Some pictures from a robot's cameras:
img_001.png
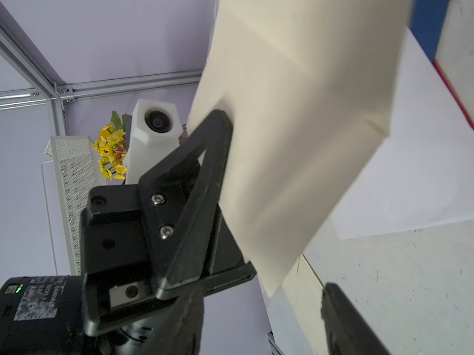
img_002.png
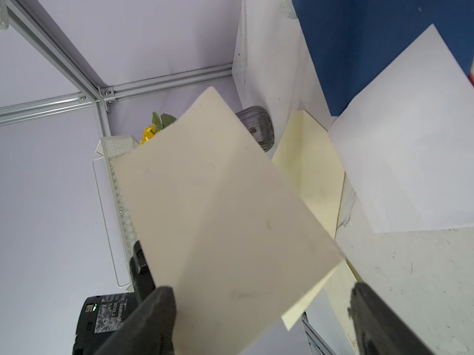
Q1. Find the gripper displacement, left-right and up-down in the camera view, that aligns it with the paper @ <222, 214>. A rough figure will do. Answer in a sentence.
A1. 2 centimeters to the left and 1 centimeter up should do it.

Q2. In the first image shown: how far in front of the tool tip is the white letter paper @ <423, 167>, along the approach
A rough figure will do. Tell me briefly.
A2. 9 centimeters or so.

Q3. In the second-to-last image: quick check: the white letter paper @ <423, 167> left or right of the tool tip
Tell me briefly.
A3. Confirmed: right.

